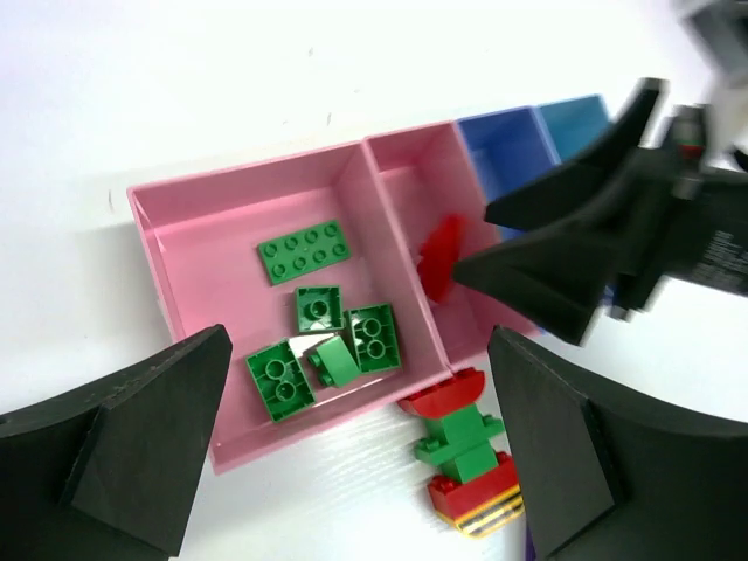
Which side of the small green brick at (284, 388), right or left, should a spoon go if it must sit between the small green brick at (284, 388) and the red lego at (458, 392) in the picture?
right
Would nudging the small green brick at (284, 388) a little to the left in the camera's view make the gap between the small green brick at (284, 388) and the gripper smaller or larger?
larger
